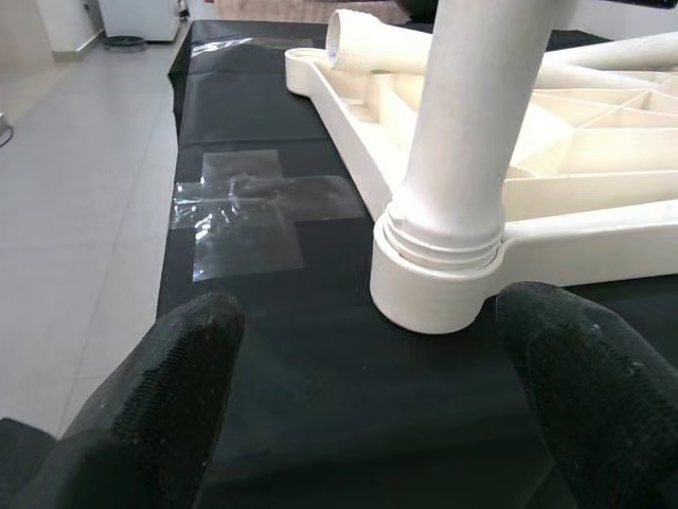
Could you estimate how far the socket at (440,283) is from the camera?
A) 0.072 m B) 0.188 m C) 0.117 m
B
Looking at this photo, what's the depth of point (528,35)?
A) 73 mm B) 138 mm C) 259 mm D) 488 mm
B
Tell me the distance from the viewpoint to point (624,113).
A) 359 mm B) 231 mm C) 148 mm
A
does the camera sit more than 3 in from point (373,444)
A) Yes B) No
A
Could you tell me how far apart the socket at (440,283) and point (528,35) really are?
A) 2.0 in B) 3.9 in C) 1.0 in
B
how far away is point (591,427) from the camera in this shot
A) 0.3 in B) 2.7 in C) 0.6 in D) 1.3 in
B
